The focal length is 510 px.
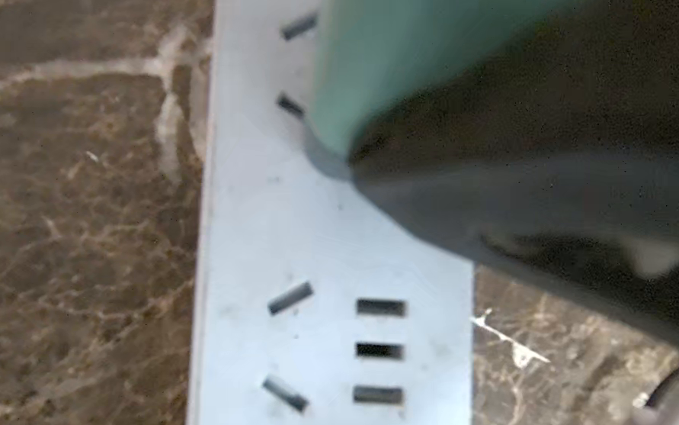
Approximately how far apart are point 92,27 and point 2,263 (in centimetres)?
5.3

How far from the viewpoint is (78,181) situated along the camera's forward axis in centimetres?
10.8

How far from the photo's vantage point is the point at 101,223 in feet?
0.35

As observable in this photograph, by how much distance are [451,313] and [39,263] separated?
0.272 feet

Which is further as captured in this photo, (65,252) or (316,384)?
(65,252)

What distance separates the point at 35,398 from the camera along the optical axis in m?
0.10

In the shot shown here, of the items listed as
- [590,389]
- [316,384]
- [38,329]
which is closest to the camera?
[316,384]

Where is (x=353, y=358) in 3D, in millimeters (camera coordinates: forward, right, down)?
(80, 2, 22)

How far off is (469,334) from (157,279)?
0.07m

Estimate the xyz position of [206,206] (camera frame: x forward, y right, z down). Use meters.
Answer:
(0.083, -0.022, -0.001)

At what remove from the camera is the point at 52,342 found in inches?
3.89

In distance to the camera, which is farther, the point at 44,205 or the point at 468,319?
the point at 44,205

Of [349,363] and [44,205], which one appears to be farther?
[44,205]

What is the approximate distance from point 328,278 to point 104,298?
52 mm

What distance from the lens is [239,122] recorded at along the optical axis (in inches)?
3.41

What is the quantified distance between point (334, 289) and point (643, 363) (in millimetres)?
90

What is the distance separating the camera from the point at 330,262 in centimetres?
8.3

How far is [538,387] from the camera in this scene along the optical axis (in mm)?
119

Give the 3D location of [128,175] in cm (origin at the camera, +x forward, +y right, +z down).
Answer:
(11.1, -4.6, -0.7)

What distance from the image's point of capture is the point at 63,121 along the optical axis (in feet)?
0.36

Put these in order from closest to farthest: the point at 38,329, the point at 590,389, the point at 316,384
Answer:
the point at 316,384 < the point at 38,329 < the point at 590,389

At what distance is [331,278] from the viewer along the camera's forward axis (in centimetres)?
8.2

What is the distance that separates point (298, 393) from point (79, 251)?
2.31 inches
